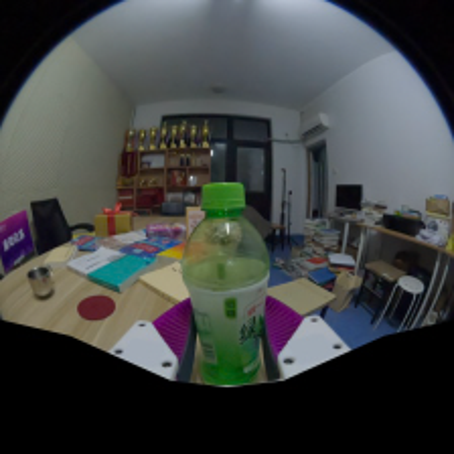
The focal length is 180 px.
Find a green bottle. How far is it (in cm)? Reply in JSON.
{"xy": [225, 284], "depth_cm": 8.9}
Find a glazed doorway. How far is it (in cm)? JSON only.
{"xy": [248, 159], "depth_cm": 330.4}
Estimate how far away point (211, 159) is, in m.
3.191
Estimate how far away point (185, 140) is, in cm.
288.4
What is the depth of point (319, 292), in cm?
83.0
